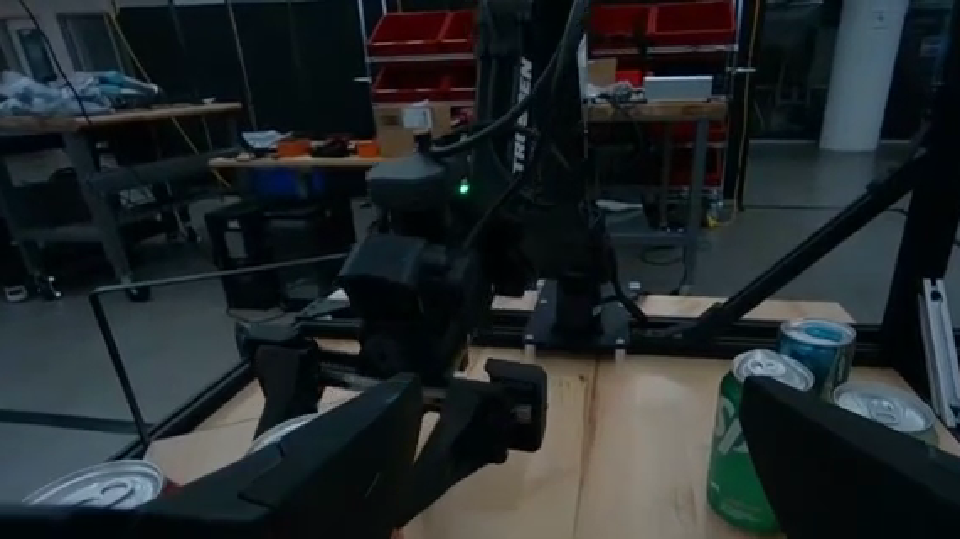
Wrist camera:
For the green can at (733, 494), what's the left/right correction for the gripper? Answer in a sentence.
In the left-right direction, the green can at (733, 494) is displaced from the claw by 13.1 cm right.

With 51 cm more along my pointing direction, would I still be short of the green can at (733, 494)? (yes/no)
no

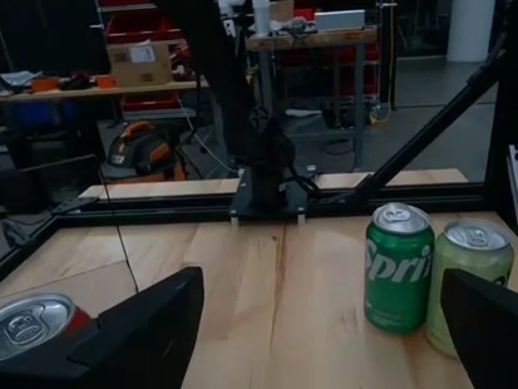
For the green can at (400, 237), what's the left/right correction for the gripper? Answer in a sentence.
In the left-right direction, the green can at (400, 237) is displaced from the claw by 8.9 cm right.

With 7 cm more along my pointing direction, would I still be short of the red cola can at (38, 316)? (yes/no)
yes

